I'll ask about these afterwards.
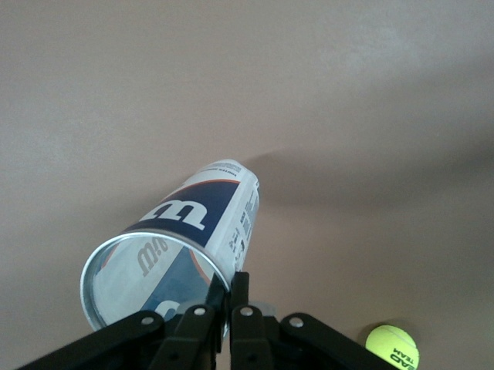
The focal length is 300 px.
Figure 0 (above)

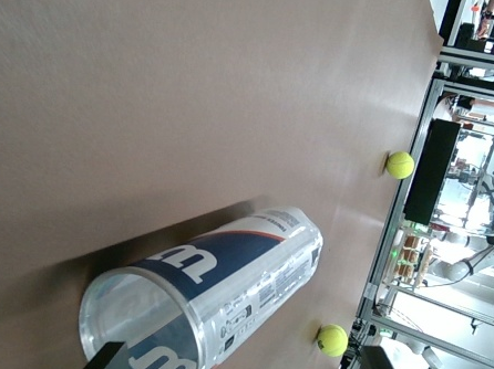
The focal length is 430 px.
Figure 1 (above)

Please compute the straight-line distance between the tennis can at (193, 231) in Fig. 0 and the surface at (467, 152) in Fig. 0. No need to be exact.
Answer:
It comes to 0.40 m.
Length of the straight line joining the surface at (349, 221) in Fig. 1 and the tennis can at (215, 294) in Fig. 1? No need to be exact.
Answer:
0.66 m or so.
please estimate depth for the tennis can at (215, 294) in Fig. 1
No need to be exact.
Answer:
Roughly 0.22 m from the viewpoint.
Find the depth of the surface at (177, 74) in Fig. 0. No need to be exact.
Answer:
That's 0.37 m.
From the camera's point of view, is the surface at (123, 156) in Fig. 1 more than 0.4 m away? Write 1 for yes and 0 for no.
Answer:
0
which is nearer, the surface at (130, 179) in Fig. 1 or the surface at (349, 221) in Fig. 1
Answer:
That's the surface at (130, 179) in Fig. 1.
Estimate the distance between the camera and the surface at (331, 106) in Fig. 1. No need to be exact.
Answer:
Looks like 0.52 m.
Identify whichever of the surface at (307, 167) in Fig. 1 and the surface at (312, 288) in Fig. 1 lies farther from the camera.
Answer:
I'd go with the surface at (312, 288) in Fig. 1.
